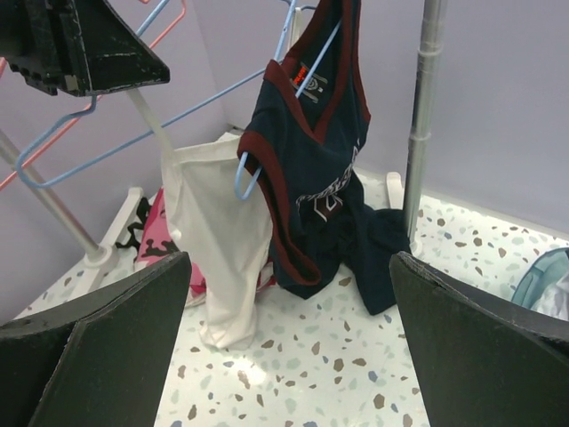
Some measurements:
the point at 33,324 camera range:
7.3cm
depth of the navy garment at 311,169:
40.4cm
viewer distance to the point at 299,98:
38.9cm
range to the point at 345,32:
41.2cm
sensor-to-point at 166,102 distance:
78.6cm
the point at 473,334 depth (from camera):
8.2cm
